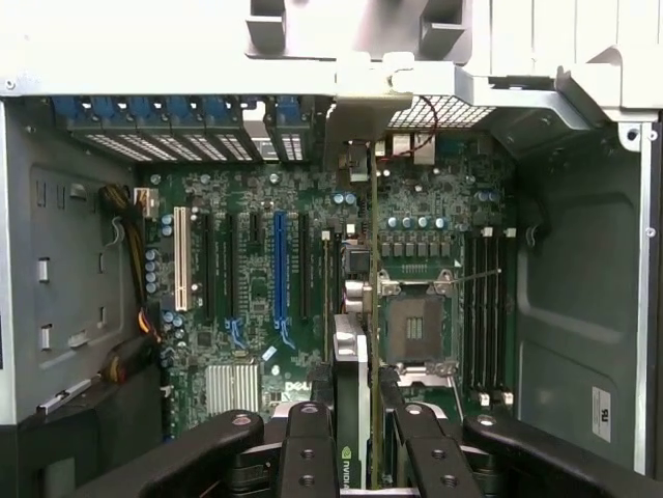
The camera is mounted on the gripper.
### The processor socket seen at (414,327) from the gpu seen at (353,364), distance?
About 23.5 centimeters apart.

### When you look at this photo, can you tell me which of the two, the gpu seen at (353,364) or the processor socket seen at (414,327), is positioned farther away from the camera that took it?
The farther one is the processor socket.

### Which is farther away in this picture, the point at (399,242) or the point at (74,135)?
That would be the point at (399,242).

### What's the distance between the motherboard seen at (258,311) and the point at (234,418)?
roughly 25.3 centimeters

